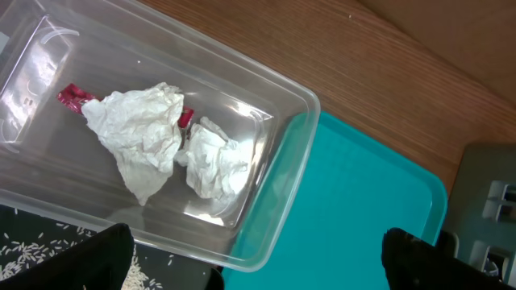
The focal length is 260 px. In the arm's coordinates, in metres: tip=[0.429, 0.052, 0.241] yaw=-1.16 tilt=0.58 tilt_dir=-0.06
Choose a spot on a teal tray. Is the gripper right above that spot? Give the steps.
Teal tray: at (368, 192)
Where the gripper would land: (203, 184)
Gap right in the image ≈ 0.251 m
Gap up in the image ≈ -0.020 m
Image right, in the arm's axes = (cos(yaw), sin(yaw)) = (cos(-1.16), sin(-1.16)) = (0.399, -0.917)
Image up, in the arm's axes = (-sin(yaw), cos(yaw)) = (0.917, 0.399)
Move = gap right * image right + gap up * image up = 0.251 * (0.399, -0.917) + (-0.020) * (0.917, 0.399) = (0.082, -0.238) m
Target = tip + move = (0.429, 0.052) + (0.082, -0.238) = (0.511, -0.186) m
Distance to move = sqrt(0.082^2 + (-0.238)^2) = 0.252 m
Lined up (within 0.02 m)? 0.252 >= 0.02, so no
